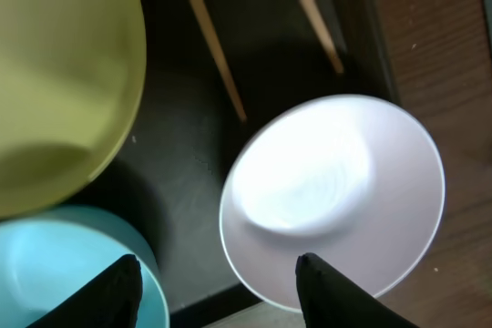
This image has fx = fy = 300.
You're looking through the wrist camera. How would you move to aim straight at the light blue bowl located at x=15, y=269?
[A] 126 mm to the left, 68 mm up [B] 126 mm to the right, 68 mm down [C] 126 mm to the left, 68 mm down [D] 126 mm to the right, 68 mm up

C

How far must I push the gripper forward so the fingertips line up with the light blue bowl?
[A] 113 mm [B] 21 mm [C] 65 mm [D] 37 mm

C

